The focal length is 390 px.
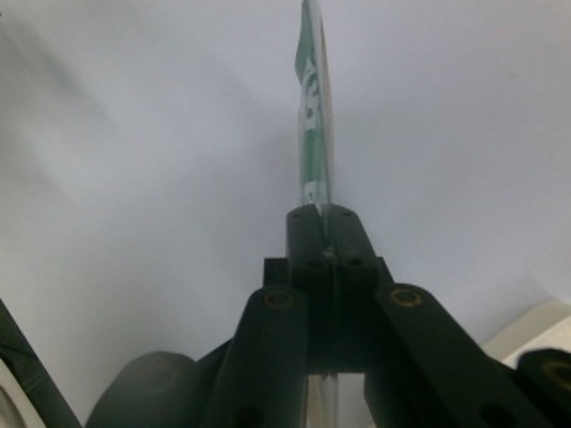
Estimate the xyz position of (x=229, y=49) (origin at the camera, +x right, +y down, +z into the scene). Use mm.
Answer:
(-44, -130, 305)

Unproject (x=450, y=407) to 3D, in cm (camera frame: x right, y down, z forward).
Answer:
(2.0, 2.4, 4.8)

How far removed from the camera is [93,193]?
326 mm

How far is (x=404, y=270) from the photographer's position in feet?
0.936

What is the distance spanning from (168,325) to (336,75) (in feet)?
0.781

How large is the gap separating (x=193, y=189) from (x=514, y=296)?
25.2 cm

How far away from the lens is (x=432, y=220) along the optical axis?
0.282 m

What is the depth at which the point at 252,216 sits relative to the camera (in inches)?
11.92

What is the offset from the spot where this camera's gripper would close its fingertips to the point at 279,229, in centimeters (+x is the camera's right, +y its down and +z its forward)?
(-1.3, 0.3, 18.7)

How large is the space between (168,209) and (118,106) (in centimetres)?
9.7

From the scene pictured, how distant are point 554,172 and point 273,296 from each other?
274 mm

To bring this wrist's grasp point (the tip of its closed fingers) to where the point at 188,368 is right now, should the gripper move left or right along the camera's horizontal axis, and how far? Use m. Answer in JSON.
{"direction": "left", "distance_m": 0.023}

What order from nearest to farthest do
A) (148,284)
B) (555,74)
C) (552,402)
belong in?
(552,402) → (555,74) → (148,284)

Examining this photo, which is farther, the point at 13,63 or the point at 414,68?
the point at 13,63

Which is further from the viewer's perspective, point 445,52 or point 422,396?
point 445,52

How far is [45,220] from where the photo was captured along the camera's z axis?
334 millimetres

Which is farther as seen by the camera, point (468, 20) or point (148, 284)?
point (148, 284)

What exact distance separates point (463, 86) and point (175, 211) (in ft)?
0.777

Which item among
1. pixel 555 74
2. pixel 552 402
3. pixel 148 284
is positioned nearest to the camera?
pixel 552 402

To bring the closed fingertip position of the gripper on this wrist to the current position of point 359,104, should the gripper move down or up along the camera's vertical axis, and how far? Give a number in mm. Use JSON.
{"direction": "up", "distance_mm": 90}

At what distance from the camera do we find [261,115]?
0.301m

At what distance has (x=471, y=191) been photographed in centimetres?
27.7

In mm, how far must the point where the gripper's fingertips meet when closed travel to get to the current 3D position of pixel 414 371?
58

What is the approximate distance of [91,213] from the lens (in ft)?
1.071

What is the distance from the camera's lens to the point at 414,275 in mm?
284

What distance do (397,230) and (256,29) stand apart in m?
0.189

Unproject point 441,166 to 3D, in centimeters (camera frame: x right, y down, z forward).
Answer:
(11.3, -3.4, 28.0)
